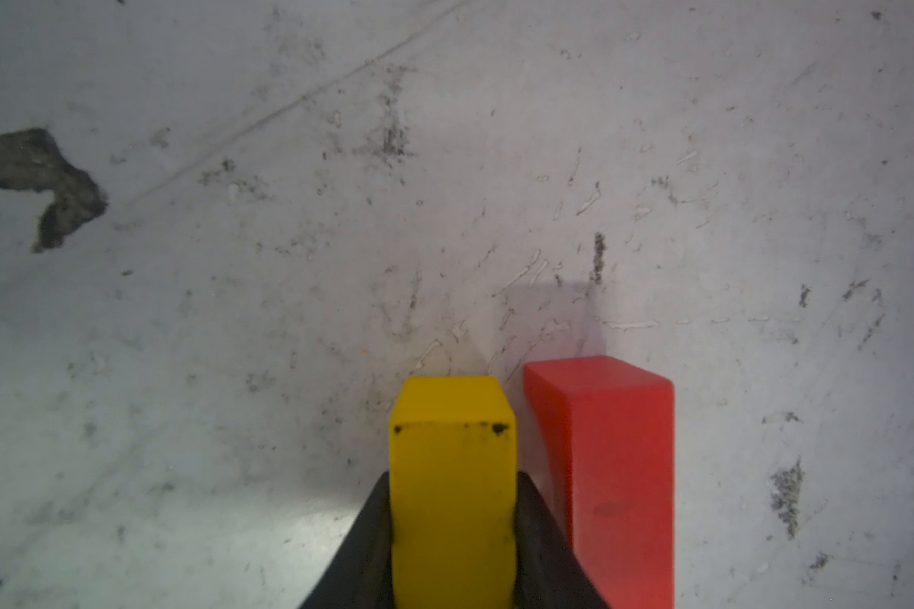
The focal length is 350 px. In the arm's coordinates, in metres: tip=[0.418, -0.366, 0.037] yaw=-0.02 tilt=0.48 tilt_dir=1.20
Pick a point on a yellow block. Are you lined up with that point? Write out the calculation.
Yellow block: at (452, 462)
Spot straight below the gripper: (454, 497)
Gap right in the picture ~ -0.003 m
Gap up in the picture ~ 0.018 m
Picture right, in the arm's axes = (cos(yaw), sin(yaw)) = (cos(-0.02), sin(-0.02)) = (1.000, -0.020)
Picture up, in the arm's axes = (-sin(yaw), cos(yaw)) = (0.020, 1.000)
Move = gap right * picture right + gap up * picture up = -0.003 * (1.000, -0.020) + 0.018 * (0.020, 1.000) = (-0.003, 0.018) m
Goal = tip + move = (0.418, -0.366) + (-0.003, 0.018) = (0.415, -0.348) m
Distance to move = sqrt((-0.003)**2 + 0.018**2) = 0.018 m
Lined up (within 0.02 m)? 0.018 < 0.02, so yes
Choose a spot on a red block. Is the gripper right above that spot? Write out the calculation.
Red block: at (613, 472)
Spot straight below the gripper: (454, 497)
Gap right in the picture ~ 0.037 m
Gap up in the picture ~ 0.011 m
Picture right, in the arm's axes = (cos(yaw), sin(yaw)) = (cos(-0.02), sin(-0.02)) = (1.000, -0.020)
Picture up, in the arm's axes = (-sin(yaw), cos(yaw)) = (0.020, 1.000)
Move = gap right * picture right + gap up * picture up = 0.037 * (1.000, -0.020) + 0.011 * (0.020, 1.000) = (0.037, 0.010) m
Goal = tip + move = (0.418, -0.366) + (0.037, 0.010) = (0.455, -0.356) m
Distance to move = sqrt(0.037**2 + 0.010**2) = 0.038 m
Lined up (within 0.02 m)? 0.038 >= 0.02, so no
